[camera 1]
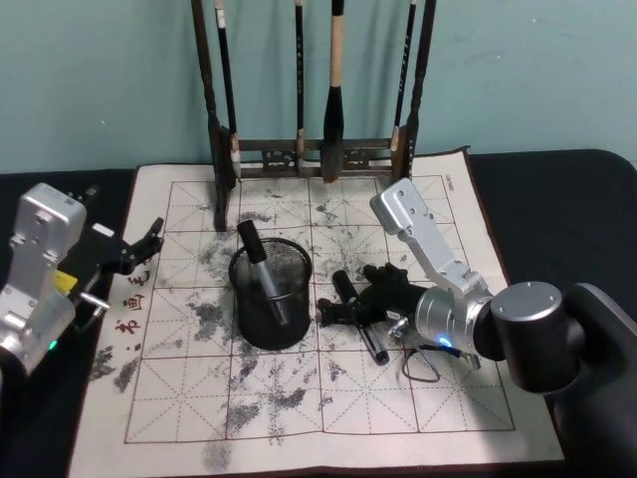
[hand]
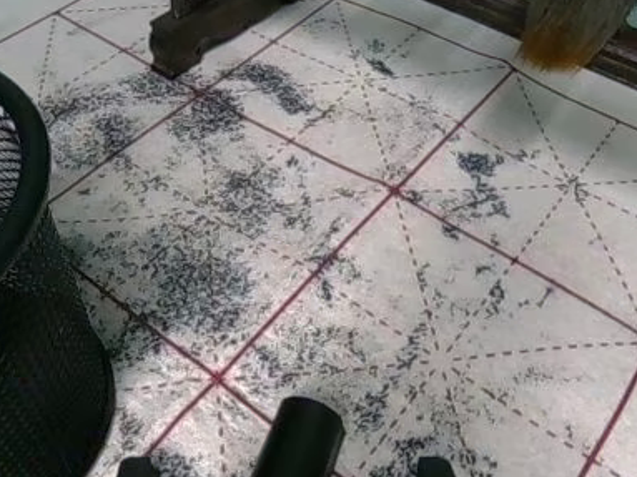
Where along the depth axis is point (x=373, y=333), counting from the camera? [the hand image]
Looks like 21.1 centimeters.

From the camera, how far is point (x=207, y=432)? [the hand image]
Close to 18.5 centimeters.

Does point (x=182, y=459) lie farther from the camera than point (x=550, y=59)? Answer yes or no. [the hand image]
no

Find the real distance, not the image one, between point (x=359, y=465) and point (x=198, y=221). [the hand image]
Somewhere around 10.3 centimeters.

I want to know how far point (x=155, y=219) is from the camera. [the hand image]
I'd say 23.5 centimeters.

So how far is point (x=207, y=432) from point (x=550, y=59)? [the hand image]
~15.2 centimeters

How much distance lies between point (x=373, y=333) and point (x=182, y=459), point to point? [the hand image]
approx 7.1 centimeters

